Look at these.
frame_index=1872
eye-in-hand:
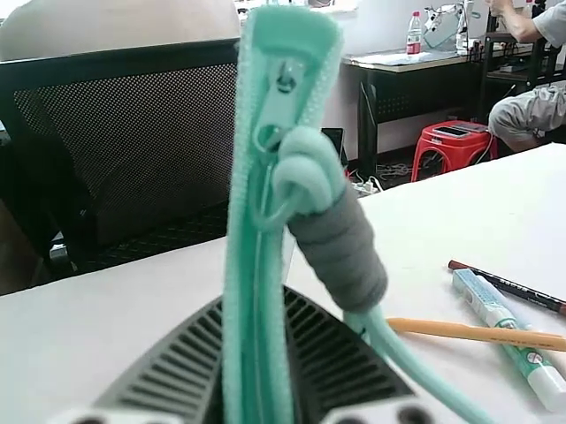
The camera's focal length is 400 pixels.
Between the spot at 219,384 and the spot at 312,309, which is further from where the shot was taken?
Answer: the spot at 312,309
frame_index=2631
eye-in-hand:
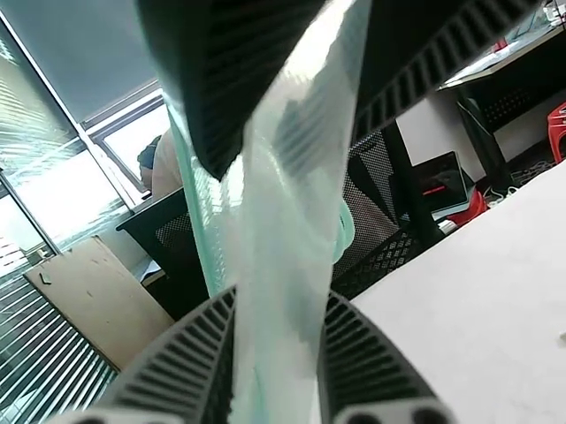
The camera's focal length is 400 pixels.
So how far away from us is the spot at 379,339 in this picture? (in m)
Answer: 0.104m
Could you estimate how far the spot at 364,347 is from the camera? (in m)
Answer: 0.102m
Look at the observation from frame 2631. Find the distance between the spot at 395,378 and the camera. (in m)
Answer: 0.092m
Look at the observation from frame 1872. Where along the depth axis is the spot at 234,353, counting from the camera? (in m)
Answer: 0.090m
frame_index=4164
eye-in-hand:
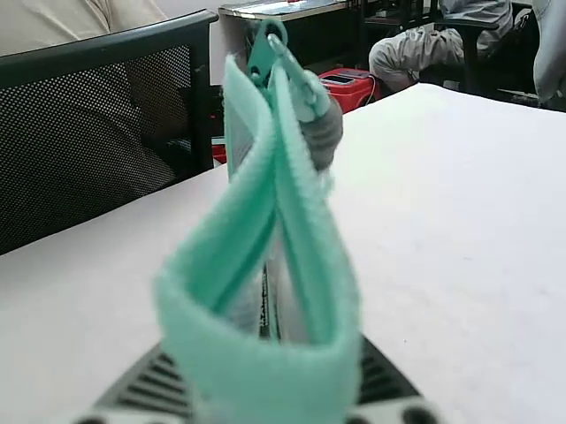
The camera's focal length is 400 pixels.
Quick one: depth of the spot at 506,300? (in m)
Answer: 0.317m
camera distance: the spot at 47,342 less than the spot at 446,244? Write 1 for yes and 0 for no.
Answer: 1
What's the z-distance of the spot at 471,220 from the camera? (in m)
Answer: 0.409m
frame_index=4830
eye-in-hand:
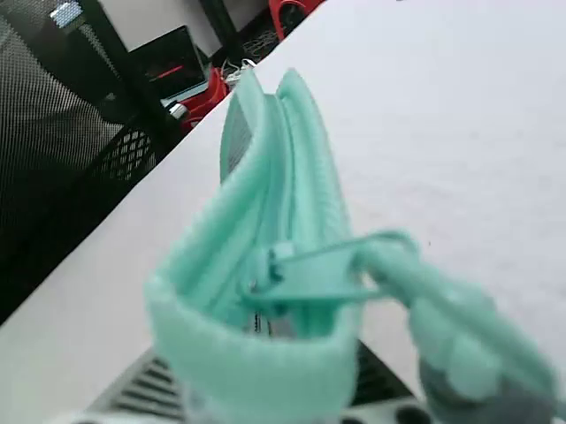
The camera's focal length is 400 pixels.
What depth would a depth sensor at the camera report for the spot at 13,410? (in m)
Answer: 0.342m
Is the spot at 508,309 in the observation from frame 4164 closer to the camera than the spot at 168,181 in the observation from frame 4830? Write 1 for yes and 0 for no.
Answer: 1
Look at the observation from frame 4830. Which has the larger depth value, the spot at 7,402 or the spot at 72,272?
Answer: the spot at 72,272
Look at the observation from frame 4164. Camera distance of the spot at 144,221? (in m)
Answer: 0.427m
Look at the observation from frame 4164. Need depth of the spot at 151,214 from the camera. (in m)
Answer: 0.437m
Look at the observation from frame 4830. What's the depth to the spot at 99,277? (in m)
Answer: 0.385m
